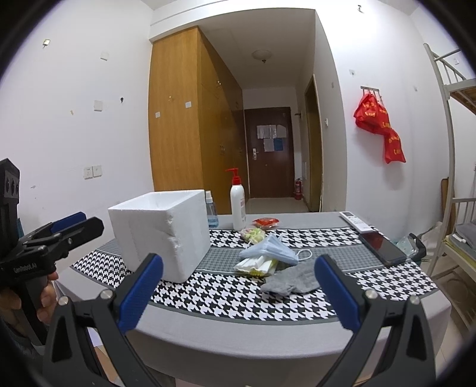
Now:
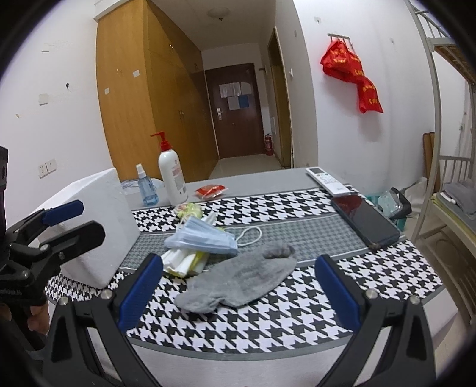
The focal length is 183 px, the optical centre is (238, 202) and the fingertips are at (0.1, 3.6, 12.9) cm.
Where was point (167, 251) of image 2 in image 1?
[245, 259]
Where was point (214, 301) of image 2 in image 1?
[289, 288]
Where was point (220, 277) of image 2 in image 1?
[289, 276]
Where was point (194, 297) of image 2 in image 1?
[277, 284]
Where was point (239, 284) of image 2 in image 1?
[302, 281]
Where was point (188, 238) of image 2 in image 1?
[270, 248]
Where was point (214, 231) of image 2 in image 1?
[284, 247]
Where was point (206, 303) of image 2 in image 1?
[285, 289]
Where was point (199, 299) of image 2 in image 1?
[280, 286]
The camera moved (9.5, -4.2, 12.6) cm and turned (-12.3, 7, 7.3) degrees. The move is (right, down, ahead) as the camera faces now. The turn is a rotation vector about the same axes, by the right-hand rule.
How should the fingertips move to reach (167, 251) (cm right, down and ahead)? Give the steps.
Match in image 1: (245, 259)
Lens distortion: too large to triangulate
Depth by eye ≈ 28.2 cm
Right of the camera ≈ -11.9 cm
Down from the camera ≈ 8.2 cm
From the fingertips = (right, down, depth) − fingertips = (-11.9, 8.2, 28.2) − (0.1, 3.6, 12.9) = (-12.0, 4.6, 15.3) cm
If I closed now, would that point be between the fingertips? no
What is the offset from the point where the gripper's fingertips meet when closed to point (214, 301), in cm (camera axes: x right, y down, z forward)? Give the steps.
Match in image 1: (289, 288)
Lens distortion: significant, but it mostly cancels in the depth
Corrected for the turn = (289, 288) rotated by (12.3, -7, -7.3) degrees = (270, 237)
Disparity in y = 237 − 301 = -64 px
Pixels from centre = 237 − 202 = 35 px
Depth = (focal length × move down − pixels from centre × move ahead) / disparity = (183 × (-4.2) − 35 × 12.6) / (-64) = (-768.6 − 441) / (-64) = -1209.6 / (-64) = 18.9 cm
Right of the camera ≈ -2.8 cm
Down from the camera ≈ 11.5 cm
From the fingertips = (right, down, depth) − fingertips = (-2.8, 11.5, 18.9) − (0.1, 3.6, 12.9) = (-2.9, 7.9, 6.0) cm
If I closed now, would that point be between the fingertips? no
